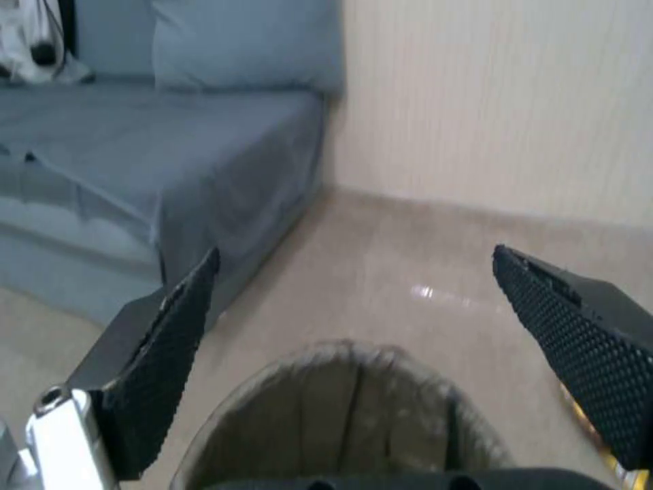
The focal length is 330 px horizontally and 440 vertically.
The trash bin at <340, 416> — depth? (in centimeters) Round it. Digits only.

35

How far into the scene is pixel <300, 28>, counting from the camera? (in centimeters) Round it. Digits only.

100

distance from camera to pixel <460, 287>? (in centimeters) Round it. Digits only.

86

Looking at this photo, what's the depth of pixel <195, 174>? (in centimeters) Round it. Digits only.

60

